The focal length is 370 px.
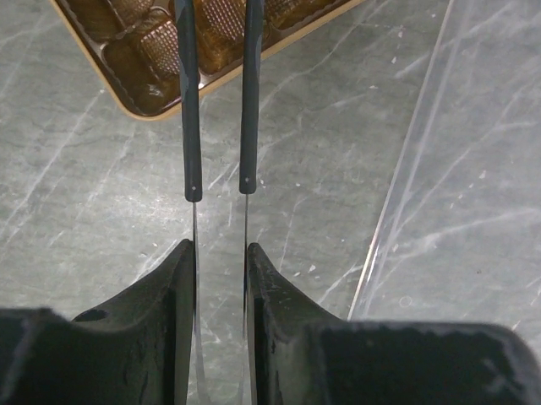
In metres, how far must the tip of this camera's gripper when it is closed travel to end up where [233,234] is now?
0.134

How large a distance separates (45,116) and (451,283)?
34.0 centimetres

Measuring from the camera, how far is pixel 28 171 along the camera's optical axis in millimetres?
250

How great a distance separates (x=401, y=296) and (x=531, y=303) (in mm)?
113

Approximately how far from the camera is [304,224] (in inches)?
11.20

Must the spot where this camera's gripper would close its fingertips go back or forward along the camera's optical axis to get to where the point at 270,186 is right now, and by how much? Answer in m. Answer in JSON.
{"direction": "forward", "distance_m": 0.124}

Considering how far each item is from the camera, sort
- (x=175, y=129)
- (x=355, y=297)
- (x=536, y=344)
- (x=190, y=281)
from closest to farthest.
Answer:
(x=190, y=281) < (x=175, y=129) < (x=355, y=297) < (x=536, y=344)

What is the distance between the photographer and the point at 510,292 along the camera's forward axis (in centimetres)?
32.3

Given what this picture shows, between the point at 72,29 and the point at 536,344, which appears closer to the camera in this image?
the point at 72,29

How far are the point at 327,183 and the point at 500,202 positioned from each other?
136mm

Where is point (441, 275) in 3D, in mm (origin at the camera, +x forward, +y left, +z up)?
(311, -140, -60)

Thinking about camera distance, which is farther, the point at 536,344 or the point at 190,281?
the point at 536,344

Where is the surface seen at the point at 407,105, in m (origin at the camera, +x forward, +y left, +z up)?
(0.261, -0.094, 0.067)

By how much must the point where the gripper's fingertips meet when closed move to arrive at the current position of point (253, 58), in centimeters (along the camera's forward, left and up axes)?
(-3.1, -1.4, 6.4)

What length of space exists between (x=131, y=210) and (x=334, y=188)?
0.153 m

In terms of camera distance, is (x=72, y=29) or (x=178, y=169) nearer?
(x=72, y=29)

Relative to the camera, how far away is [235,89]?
0.807 ft

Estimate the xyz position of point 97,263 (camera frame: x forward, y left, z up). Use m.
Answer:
(0.280, 0.138, -0.049)

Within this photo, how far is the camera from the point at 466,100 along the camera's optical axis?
10.37 inches

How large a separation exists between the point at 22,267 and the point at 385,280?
0.970 ft

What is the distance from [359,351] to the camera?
0.109ft

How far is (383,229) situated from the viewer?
29.2cm

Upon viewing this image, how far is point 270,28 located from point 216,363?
10.82 inches

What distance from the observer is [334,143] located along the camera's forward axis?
265mm

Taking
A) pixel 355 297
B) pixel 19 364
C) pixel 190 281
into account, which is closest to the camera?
pixel 19 364

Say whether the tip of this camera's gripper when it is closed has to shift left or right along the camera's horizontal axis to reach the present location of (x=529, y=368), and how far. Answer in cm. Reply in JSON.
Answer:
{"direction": "right", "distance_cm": 4.2}

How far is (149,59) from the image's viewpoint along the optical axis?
9.02 inches
